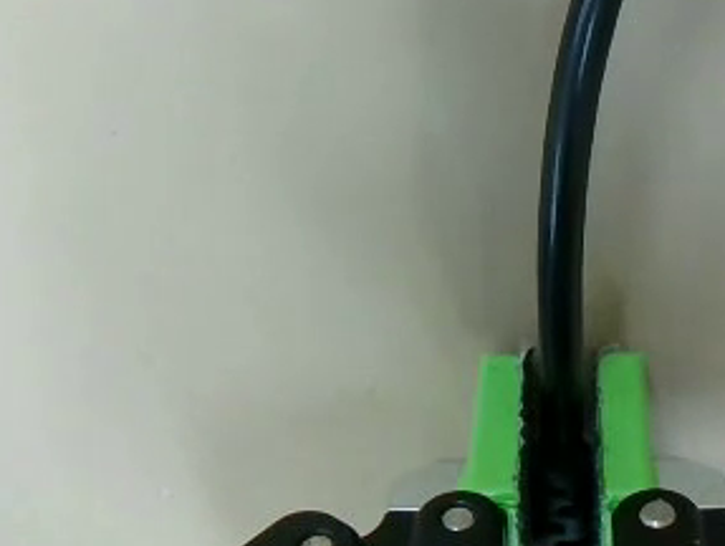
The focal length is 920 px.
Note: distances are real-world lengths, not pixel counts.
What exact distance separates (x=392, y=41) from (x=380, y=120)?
0.013 meters

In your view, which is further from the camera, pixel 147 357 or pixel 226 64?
pixel 147 357

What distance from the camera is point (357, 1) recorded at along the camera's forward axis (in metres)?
0.144

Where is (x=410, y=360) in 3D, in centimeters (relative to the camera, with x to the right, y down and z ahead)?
(0.8, 1.5, 16.2)

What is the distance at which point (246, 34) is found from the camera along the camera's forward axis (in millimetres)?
149

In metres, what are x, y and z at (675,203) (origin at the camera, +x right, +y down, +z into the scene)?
(0.052, -0.011, 0.145)

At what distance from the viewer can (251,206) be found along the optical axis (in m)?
0.158

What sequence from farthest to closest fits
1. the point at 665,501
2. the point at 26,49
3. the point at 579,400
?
the point at 26,49 → the point at 579,400 → the point at 665,501

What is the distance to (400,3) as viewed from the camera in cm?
14.3

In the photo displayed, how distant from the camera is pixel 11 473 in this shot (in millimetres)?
188

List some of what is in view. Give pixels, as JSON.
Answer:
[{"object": "cable", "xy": [574, 94]}]

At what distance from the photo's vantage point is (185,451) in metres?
0.177

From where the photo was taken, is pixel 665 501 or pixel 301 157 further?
pixel 301 157

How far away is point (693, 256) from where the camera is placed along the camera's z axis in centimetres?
14.7

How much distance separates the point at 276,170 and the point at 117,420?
0.203 ft

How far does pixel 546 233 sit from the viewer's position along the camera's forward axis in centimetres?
12.9

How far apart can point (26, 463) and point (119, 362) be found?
0.037 m

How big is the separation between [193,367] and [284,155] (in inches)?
1.76
